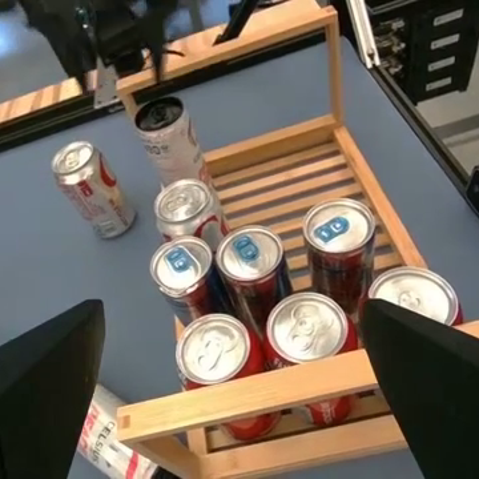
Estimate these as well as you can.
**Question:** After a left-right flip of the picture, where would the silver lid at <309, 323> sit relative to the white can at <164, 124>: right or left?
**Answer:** Left

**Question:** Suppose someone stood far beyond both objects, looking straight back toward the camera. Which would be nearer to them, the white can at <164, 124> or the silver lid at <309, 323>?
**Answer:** The white can

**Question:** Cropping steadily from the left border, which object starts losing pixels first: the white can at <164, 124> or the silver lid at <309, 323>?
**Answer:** The white can

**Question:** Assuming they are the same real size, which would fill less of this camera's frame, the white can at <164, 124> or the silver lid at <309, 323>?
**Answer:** The white can

